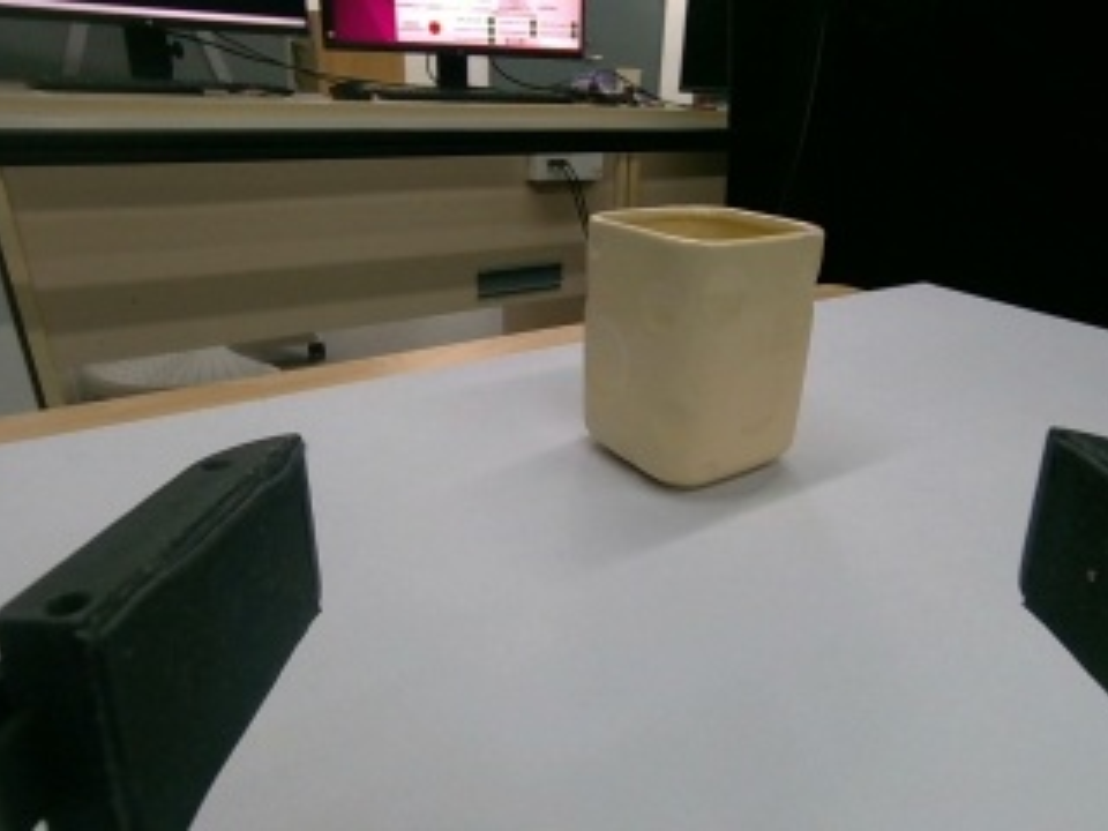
To grasp the cup at (704,268), what opening width is needed?
A. 26.6 centimeters
B. 44.3 centimeters
C. 9.6 centimeters
D. 16.0 centimeters
Answer: C
